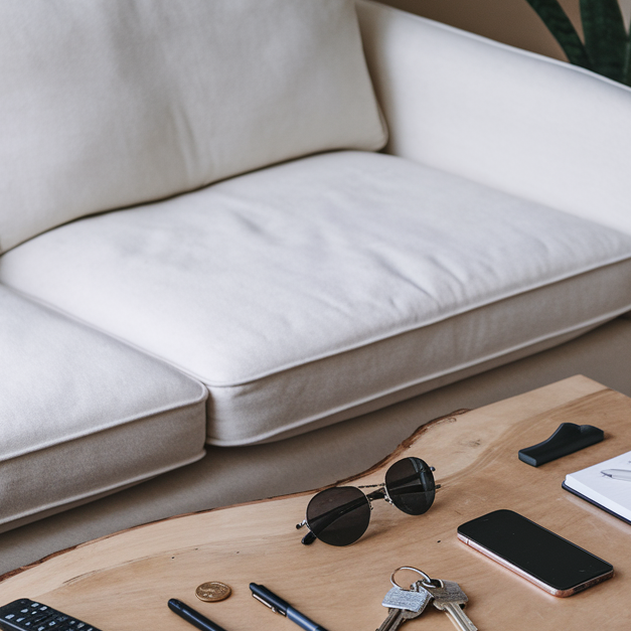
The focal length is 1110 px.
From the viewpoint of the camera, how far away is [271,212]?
185 centimetres

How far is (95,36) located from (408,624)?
4.03 feet

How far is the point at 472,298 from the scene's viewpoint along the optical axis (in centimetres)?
160

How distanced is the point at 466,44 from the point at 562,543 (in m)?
1.22

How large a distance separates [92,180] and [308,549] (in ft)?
3.19

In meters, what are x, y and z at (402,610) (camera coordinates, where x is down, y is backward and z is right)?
(0.26, -0.96, 0.08)

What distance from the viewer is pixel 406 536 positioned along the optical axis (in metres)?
1.09

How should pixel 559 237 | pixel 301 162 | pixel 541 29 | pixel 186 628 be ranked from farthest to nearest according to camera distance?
pixel 541 29 > pixel 301 162 > pixel 559 237 > pixel 186 628

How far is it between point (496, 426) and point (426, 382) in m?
0.34

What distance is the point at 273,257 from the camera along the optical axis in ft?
5.49

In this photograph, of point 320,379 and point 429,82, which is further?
point 429,82

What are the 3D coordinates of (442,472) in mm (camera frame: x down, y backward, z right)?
(170, -1191, 137)

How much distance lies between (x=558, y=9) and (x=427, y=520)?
1413 millimetres

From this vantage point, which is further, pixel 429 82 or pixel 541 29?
pixel 541 29

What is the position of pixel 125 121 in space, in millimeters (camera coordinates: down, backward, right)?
(-321, -1873, -314)

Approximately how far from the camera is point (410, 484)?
1.11 m

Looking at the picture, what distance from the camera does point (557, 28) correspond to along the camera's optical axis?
2.23 metres

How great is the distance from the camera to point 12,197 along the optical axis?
1814 mm

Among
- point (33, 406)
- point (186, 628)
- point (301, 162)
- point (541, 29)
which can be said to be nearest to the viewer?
point (186, 628)

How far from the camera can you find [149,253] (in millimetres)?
1719

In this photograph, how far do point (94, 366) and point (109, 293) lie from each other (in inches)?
9.1

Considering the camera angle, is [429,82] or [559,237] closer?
[559,237]

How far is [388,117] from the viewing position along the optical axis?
2.22 metres
